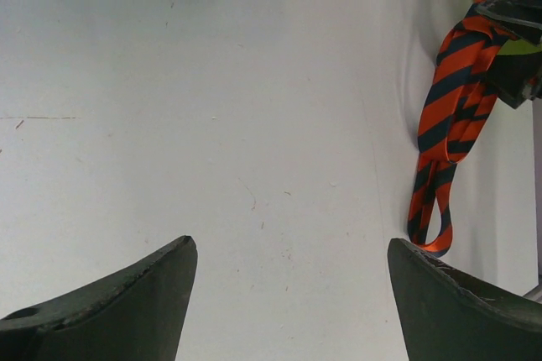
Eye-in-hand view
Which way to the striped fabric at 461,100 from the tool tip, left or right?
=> The striped fabric at 461,100? right.
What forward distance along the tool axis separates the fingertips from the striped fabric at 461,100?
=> Approximately 28.2 cm.
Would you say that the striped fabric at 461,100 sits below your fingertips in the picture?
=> No.
